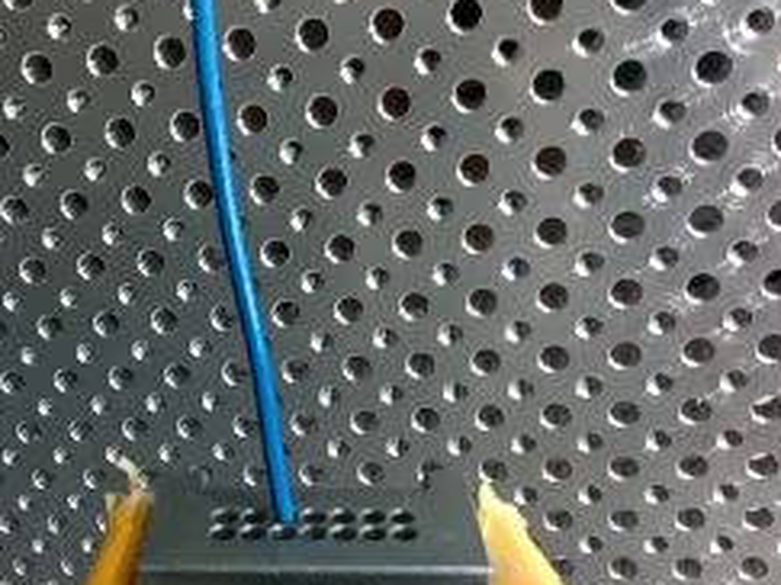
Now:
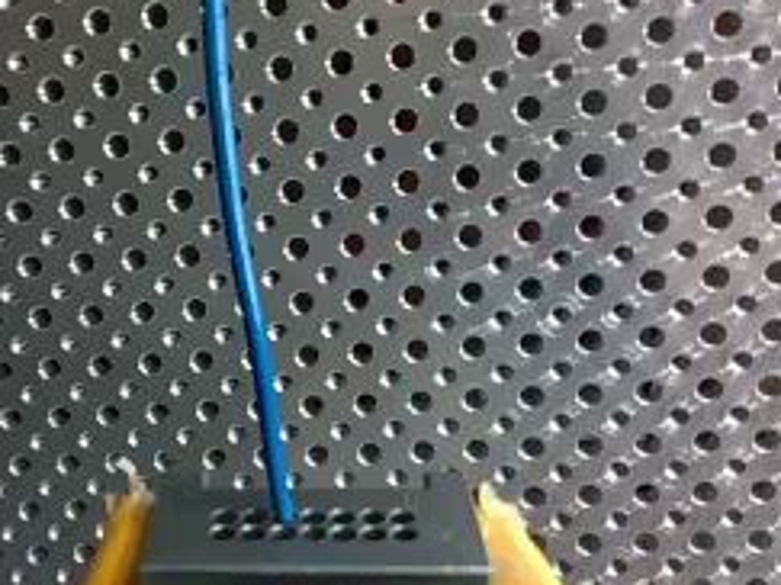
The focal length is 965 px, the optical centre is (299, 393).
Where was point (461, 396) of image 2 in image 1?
[607, 151]
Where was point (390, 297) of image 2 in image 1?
[512, 8]
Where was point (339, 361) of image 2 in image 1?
[438, 109]
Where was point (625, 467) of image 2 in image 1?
out of view
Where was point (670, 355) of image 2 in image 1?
out of view
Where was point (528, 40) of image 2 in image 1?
out of view
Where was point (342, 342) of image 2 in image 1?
[443, 80]
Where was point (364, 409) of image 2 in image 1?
[472, 177]
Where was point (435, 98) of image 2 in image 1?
out of view
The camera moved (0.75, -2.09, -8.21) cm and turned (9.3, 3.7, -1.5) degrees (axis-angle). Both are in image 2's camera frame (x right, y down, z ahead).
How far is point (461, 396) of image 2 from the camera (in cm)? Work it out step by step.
In image 1: (607, 151)
Lens distortion: small
Corrected for the turn = (607, 151) rotated by (-9.3, -3.7, 1.5) degrees = (536, 322)
Shift in x = 536 - 461 = 75 px
Pixels from centre = 536 - 299 = 237 px
Depth = (focal length * move right - pixels from centre * move ahead) / shift = (965 * 0.75 - 237 * (-8.21)) / 75 = (723.75 - (-1945.77)) / 75 = 2669.52 / 75 = 35.6 cm
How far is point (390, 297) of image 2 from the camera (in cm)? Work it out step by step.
In image 1: (512, 8)
Lens distortion: small
Corrected for the turn = (512, 8) rotated by (-9.3, -3.7, 1.5) degrees = (446, 188)
Shift in y = 188 - 297 = -109 px
Pixels from centre = 188 - 393 = -205 px
Depth = (focal length * move down - pixels from centre * move ahead) / shift = (965 * (-2.09) - (-205) * (-8.21)) / (-109) = (-2016.85 - 1683.05) / (-109) = -3699.9 / (-109) = 33.9 cm
